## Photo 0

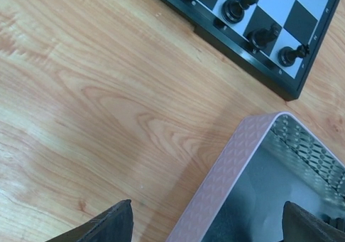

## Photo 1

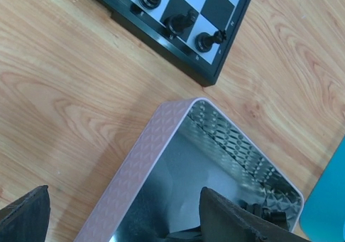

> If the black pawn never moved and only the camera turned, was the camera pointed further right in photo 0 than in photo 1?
No
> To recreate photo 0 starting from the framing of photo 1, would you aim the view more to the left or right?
Left
